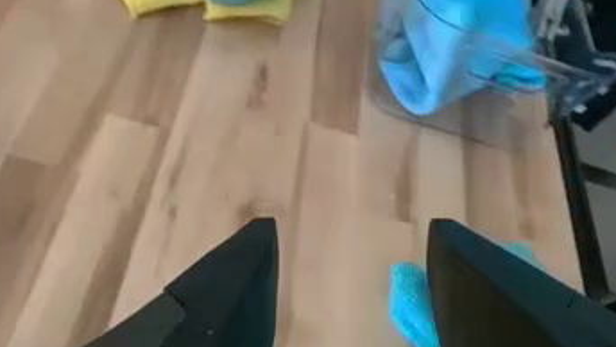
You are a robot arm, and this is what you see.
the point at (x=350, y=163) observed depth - 42.5 centimeters
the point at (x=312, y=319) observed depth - 35.2 centimeters
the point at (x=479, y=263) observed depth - 8.5 centimeters
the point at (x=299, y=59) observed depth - 46.6 centimeters
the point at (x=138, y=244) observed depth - 34.2 centimeters
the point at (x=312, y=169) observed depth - 41.2 centimeters
